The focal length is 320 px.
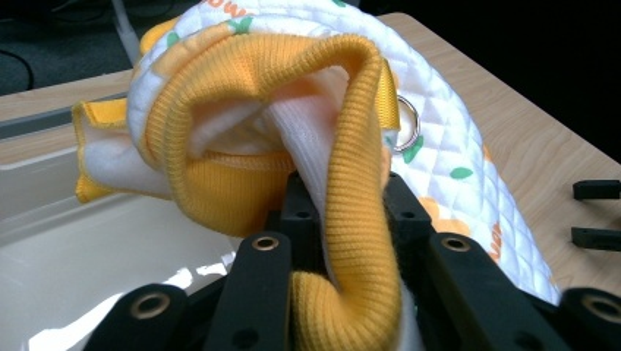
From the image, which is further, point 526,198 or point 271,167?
point 526,198

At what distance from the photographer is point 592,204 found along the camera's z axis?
0.373 m

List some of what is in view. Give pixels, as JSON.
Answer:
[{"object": "small metal ring", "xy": [409, 127]}]

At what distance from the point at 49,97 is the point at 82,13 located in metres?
1.564

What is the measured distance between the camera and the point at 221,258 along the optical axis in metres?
0.263

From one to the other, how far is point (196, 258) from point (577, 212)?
1.354 feet

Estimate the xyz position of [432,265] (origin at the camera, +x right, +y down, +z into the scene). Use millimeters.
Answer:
(26, 19, 68)

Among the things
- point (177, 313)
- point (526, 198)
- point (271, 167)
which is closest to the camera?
point (177, 313)

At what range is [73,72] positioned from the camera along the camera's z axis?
1.266m

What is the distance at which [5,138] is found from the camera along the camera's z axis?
206 millimetres

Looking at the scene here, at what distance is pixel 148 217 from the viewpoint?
0.274 metres

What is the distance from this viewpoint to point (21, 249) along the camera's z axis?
0.244 metres

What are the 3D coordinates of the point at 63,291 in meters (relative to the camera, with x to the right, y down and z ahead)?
(-0.181, 0.085, 0.231)

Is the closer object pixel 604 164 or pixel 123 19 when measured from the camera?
pixel 604 164

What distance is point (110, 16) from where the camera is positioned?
59.49 inches

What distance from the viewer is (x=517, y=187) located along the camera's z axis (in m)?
0.370

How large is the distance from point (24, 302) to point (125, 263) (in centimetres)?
6.5

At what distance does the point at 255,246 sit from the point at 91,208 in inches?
10.52
